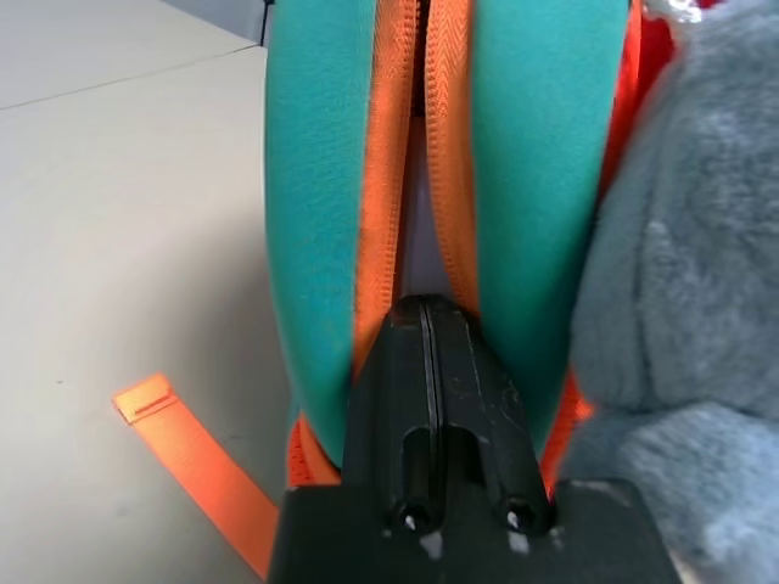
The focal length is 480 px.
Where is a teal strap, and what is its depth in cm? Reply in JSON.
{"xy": [320, 55], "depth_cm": 8.9}
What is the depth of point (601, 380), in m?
0.089
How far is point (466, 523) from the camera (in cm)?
6.2
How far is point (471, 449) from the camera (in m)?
0.072
